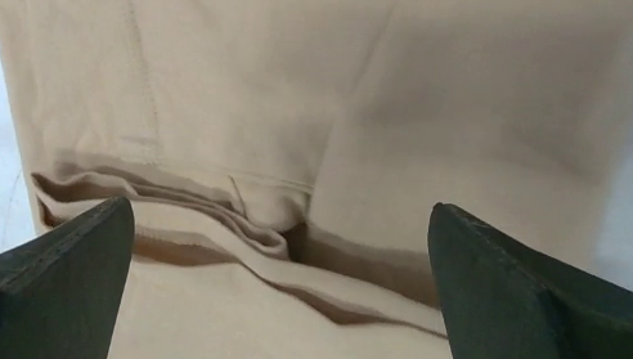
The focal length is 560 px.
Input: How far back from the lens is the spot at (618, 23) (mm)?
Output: Roughly 160 millimetres.
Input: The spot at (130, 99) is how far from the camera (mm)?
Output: 221 millimetres, roughly.
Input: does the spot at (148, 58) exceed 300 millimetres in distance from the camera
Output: No
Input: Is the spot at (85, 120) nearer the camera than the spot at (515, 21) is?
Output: No
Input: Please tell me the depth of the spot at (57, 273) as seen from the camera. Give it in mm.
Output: It's 99 millimetres away.
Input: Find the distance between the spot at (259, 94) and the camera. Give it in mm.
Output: It's 202 millimetres away.
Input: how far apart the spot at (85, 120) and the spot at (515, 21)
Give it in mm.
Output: 172 millimetres or so.
